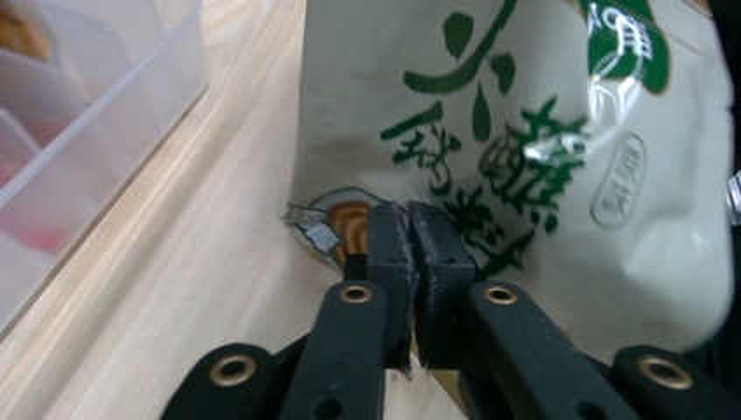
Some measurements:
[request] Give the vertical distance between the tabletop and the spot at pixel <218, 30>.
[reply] About 0 mm.
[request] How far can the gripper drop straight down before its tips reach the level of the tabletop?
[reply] About 64 mm.
